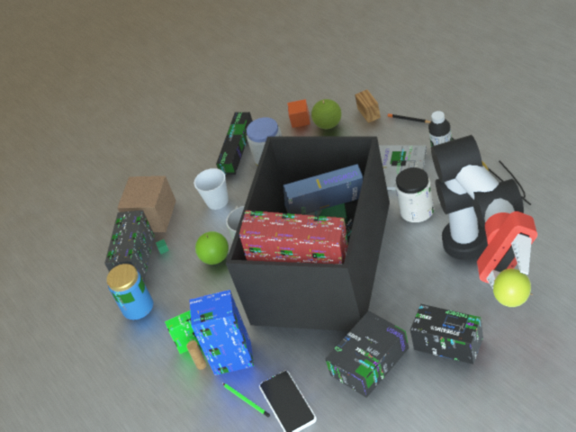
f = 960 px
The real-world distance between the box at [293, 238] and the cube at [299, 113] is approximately 0.70 metres.
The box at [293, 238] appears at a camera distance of 1.92 metres.
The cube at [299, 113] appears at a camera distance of 2.54 metres.
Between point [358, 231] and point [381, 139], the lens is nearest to point [358, 231].
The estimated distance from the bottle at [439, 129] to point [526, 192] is 0.26 metres.
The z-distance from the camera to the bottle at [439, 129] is 2.33 metres.
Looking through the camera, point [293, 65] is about 2.76 metres away.
